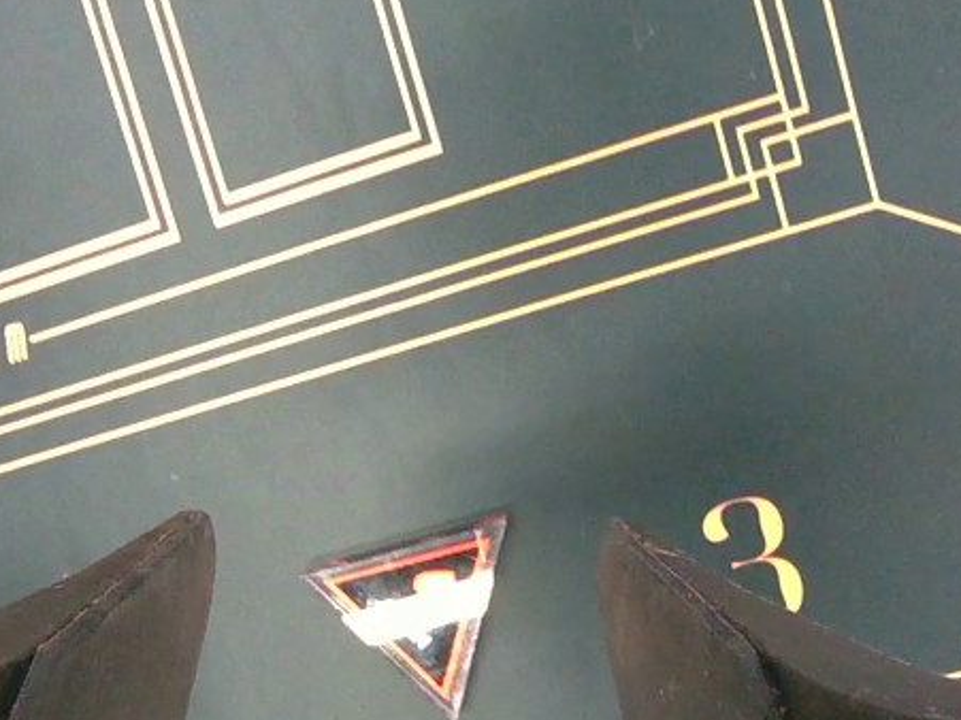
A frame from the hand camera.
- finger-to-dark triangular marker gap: 13 cm
